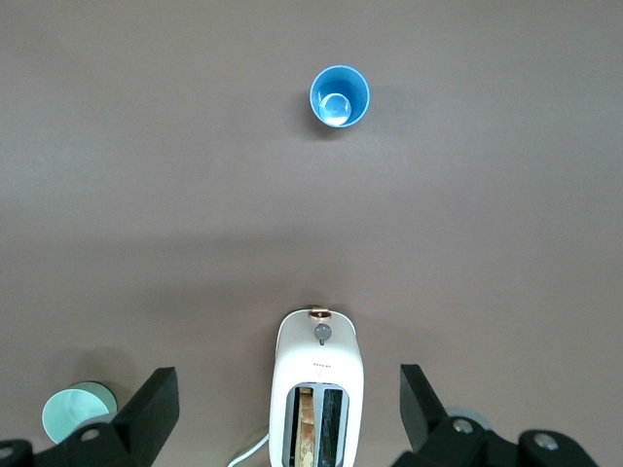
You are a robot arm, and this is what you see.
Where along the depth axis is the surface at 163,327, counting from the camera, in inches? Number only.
26.3
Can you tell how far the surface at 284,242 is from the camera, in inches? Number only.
25.4
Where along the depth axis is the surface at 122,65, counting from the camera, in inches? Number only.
23.6
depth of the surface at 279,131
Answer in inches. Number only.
24.2
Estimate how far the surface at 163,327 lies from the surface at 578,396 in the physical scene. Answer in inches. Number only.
30.3
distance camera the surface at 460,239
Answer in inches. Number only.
25.3
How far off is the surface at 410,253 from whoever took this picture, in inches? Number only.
25.5
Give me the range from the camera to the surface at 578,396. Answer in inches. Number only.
27.1
